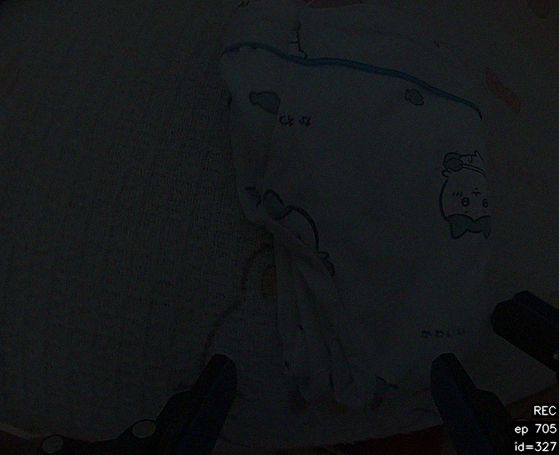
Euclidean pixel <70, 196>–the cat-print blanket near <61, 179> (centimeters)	0.9
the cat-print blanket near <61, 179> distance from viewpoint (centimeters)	12.4
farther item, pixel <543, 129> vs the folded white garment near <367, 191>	pixel <543, 129>
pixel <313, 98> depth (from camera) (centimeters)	13.2
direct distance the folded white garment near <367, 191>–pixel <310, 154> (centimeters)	2.7
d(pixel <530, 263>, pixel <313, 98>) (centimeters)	23.7
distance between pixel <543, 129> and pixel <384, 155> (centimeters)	31.0
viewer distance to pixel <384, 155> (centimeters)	13.7
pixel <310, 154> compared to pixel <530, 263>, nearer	pixel <310, 154>
